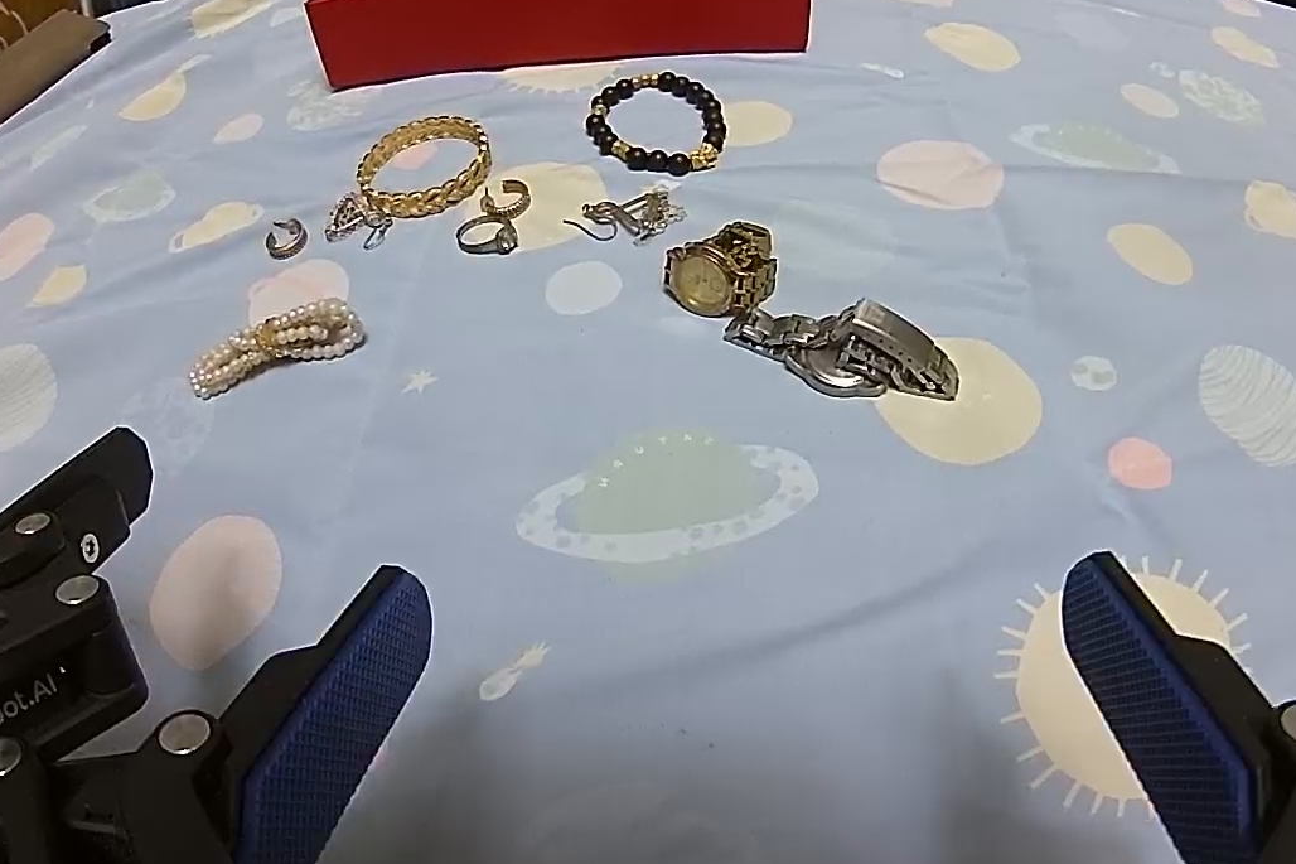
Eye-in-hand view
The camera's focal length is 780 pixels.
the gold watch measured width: 0.033 metres
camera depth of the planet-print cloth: 0.138 metres
